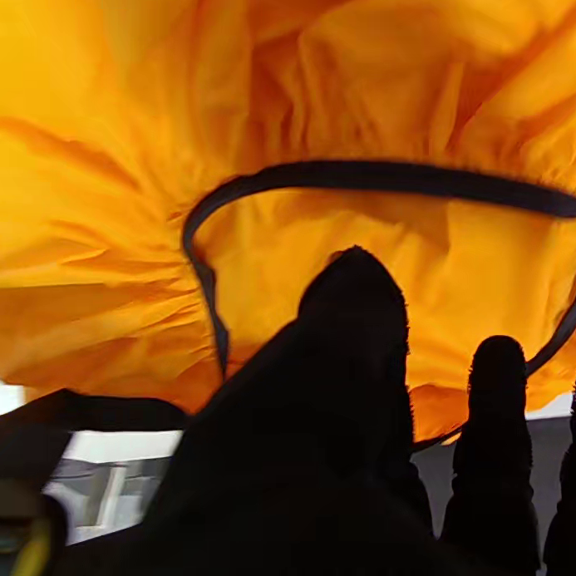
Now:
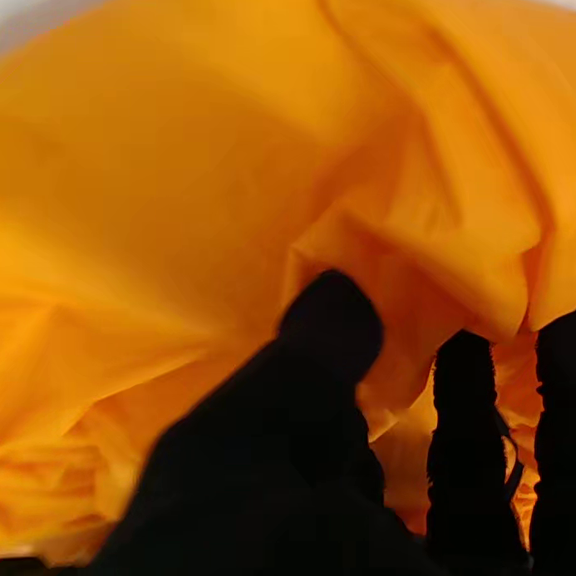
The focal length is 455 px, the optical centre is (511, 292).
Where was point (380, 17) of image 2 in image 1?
out of view
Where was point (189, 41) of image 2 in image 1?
out of view
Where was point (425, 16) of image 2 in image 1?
out of view
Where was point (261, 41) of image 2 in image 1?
out of view
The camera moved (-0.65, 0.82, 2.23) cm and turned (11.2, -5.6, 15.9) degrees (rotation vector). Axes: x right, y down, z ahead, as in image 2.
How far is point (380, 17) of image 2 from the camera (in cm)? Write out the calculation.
Same point in image 1: out of view, so can't triangulate
Depth ~ 9.6 cm
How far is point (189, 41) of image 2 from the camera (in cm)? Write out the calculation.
Same point in image 1: out of view, so can't triangulate
Depth ~ 8.9 cm
